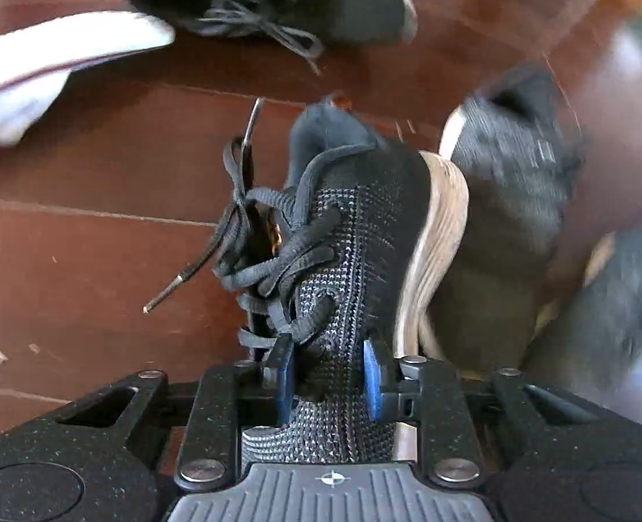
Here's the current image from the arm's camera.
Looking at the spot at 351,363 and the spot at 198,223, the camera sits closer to the spot at 351,363.
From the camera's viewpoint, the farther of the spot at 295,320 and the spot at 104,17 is the spot at 104,17.
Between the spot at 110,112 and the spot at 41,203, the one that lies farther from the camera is the spot at 110,112.
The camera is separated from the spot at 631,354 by twenty-four centimetres.
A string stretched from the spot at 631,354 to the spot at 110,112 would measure forty centimetres.
